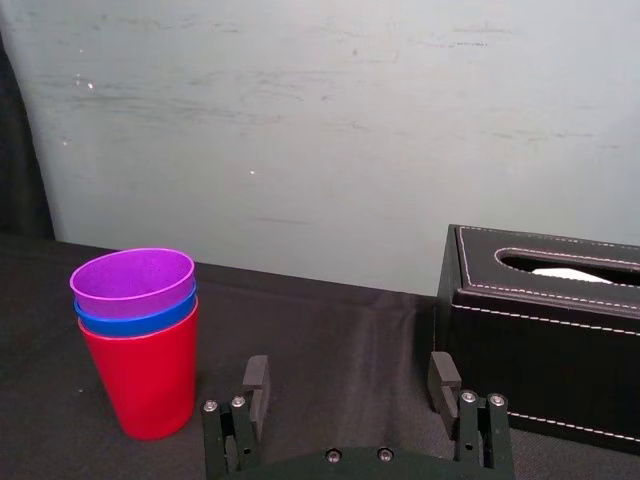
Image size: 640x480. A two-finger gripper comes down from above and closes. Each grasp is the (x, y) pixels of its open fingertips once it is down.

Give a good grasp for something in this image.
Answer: [[57, 332], [215, 301]]

